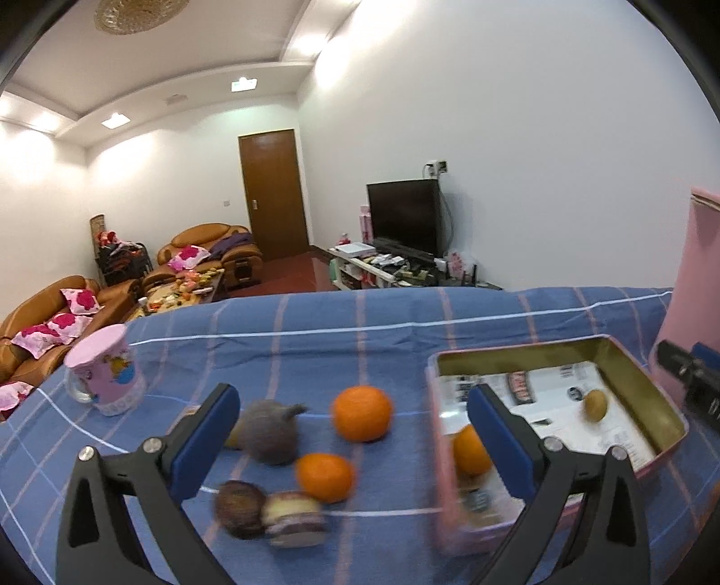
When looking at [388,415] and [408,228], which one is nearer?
[388,415]

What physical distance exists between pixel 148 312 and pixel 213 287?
53.0 centimetres

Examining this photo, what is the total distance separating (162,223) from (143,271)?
78.0cm

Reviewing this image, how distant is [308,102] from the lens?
119.21 inches

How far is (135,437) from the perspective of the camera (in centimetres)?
19.1

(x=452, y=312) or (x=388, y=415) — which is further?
(x=452, y=312)

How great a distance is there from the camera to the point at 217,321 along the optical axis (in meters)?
0.310

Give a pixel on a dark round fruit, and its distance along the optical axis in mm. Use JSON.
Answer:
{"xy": [239, 509], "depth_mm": 121}

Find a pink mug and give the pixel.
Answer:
(106,374)

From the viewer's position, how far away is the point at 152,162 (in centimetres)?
288.1

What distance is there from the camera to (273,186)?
383.9 cm

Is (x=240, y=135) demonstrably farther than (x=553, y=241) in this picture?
Yes

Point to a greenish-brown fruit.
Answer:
(596, 405)

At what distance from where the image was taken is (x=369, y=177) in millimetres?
2214

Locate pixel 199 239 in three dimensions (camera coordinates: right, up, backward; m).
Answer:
(-2.063, 0.924, -3.252)

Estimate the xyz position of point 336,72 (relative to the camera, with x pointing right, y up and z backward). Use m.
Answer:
(-0.158, 2.468, -2.108)

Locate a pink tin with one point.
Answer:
(627, 359)

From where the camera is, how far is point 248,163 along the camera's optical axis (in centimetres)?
355.5

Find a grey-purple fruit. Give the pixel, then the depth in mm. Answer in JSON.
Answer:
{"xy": [272, 432], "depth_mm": 168}

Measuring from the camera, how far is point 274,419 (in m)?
0.174

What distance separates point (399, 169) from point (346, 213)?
3.766 feet

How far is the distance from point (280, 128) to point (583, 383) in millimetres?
4629
